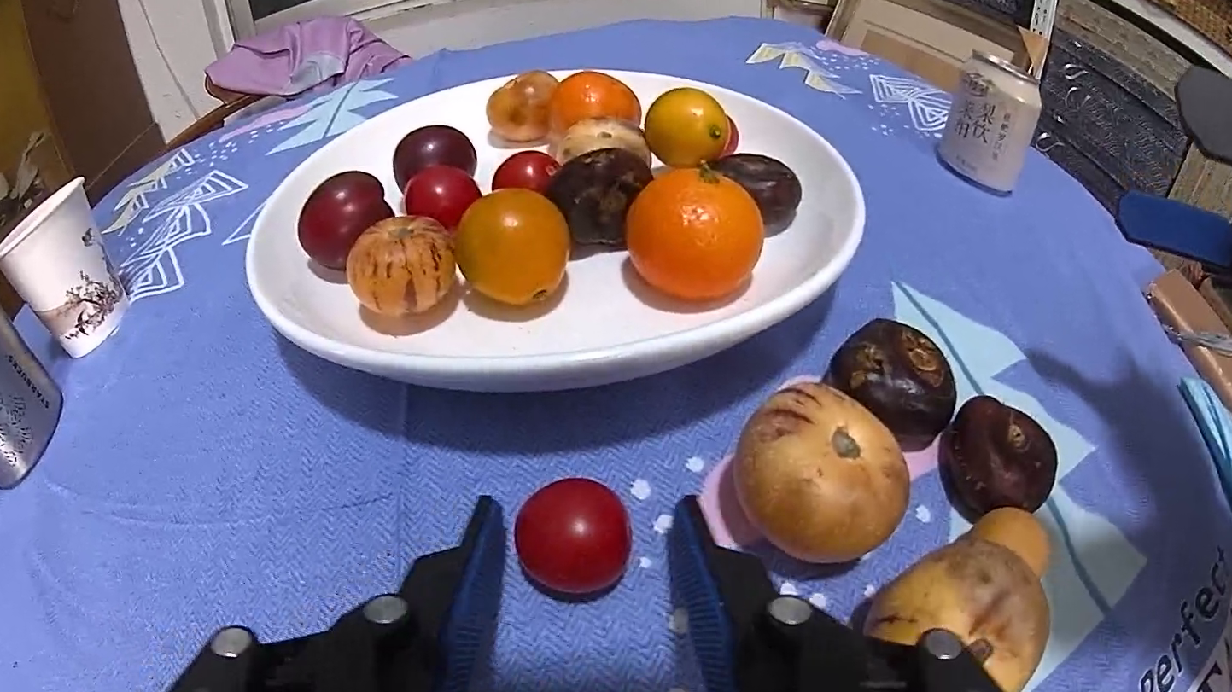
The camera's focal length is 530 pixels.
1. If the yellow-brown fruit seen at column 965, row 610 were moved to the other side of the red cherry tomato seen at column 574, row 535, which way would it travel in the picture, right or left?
Left
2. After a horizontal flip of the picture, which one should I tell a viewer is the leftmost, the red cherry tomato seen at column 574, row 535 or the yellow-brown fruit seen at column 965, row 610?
The yellow-brown fruit
